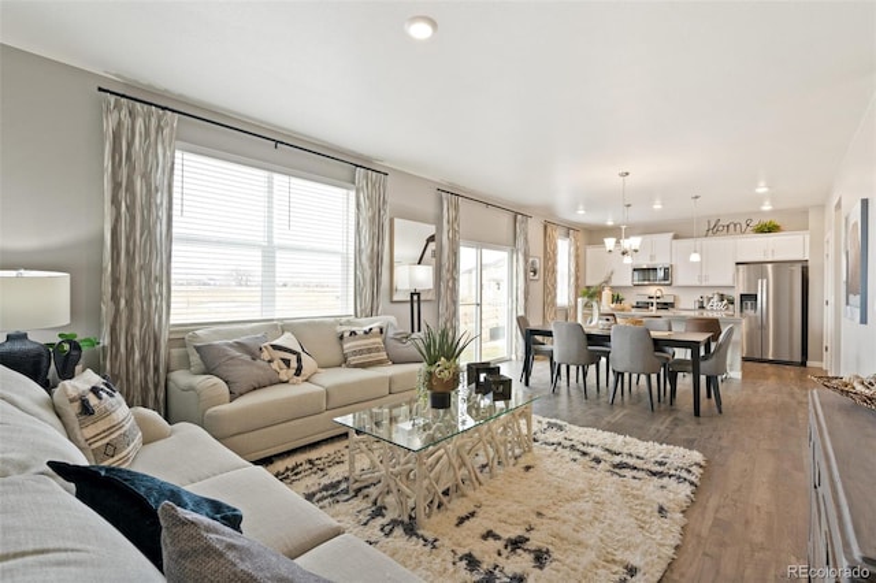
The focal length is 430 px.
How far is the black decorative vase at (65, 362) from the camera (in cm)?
255.7
